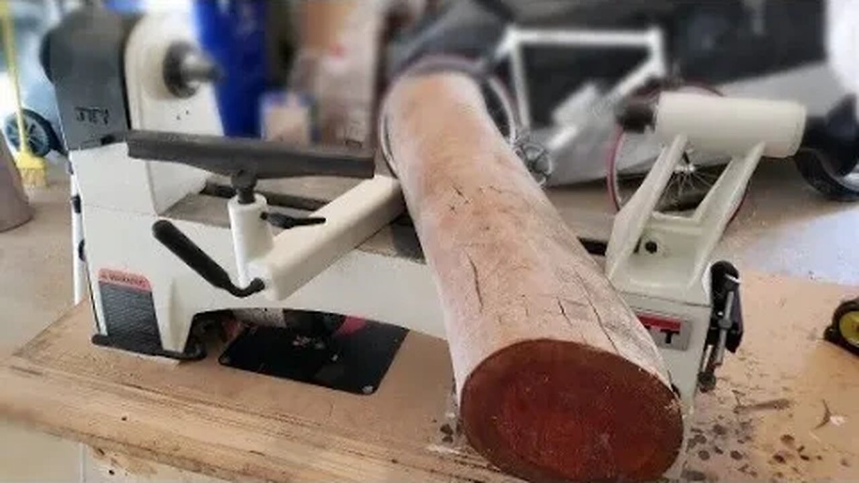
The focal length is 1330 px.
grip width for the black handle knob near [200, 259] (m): 0.02
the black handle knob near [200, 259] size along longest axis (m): 0.12
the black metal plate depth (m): 1.69
